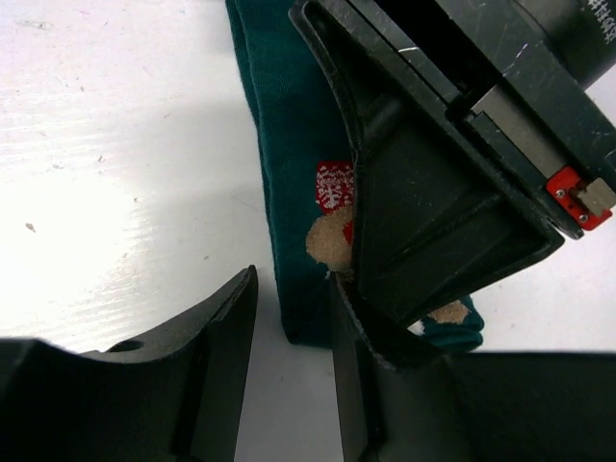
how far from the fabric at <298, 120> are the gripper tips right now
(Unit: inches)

2.6 inches in a straight line.

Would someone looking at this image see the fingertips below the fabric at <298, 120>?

Yes.

